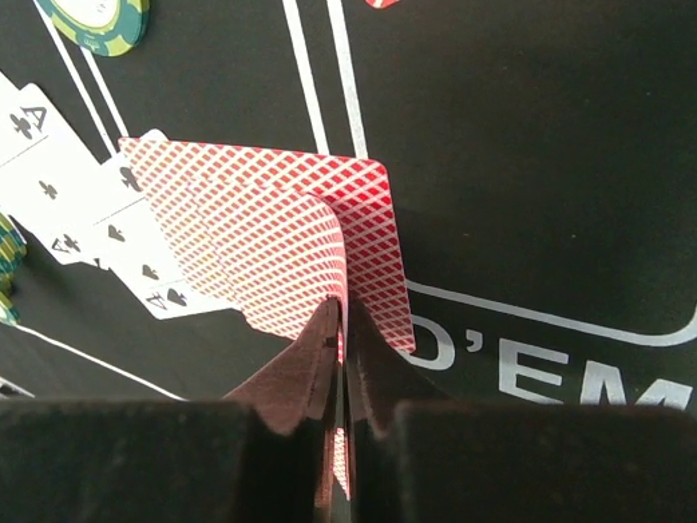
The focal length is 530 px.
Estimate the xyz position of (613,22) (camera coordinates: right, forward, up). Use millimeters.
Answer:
(38, 74, 35)

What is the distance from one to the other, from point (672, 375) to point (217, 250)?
0.126 metres

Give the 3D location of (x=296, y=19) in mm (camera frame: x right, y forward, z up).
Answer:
(-10, 99, 47)

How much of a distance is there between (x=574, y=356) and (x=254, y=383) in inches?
2.98

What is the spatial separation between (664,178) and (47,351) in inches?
15.01

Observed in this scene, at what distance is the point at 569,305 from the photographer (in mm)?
113

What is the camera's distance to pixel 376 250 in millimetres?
131

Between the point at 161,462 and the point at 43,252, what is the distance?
24.6 cm

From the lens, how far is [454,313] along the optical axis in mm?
132

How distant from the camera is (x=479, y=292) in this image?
12.3cm

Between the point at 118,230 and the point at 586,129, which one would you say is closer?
the point at 586,129

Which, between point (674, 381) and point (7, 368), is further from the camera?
point (7, 368)

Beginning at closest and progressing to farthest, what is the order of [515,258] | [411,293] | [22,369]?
1. [515,258]
2. [411,293]
3. [22,369]

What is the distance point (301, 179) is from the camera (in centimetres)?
12.7

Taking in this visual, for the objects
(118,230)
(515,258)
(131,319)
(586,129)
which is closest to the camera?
(586,129)

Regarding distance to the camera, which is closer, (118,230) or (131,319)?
(118,230)

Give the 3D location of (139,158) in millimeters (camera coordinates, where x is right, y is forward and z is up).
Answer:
(-62, 154, 31)

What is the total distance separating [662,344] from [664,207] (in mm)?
34

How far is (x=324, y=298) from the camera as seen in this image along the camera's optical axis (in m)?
0.154

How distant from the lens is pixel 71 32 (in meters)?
0.128

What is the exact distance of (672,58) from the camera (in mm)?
74

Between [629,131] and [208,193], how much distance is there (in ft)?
0.353

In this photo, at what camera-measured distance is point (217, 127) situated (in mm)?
130
